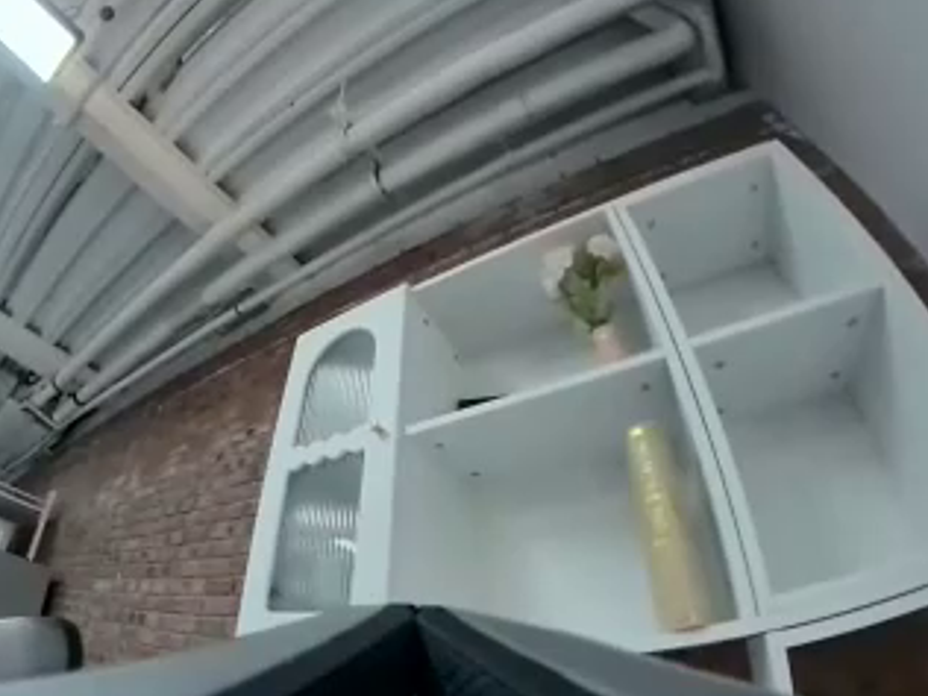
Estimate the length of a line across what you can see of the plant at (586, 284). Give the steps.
Physical size ~ 15.0 cm
Edges: (575, 244), (599, 326)
Apparent size = sqrt((599 - 575)**2 + (326 - 244)**2) = 85 px
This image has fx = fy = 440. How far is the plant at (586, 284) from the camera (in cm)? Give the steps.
Distance from the camera = focal length * physical size / apparent size = 440 * 15.0 / 85 = 77.6 cm
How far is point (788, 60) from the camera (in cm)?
88.7
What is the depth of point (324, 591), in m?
0.64
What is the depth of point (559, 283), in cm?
77.8
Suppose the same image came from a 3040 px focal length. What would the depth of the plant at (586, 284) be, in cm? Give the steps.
Distance from the camera = focal length * physical size / apparent size = 3040 * 15.0 / 85 = 536.5 cm
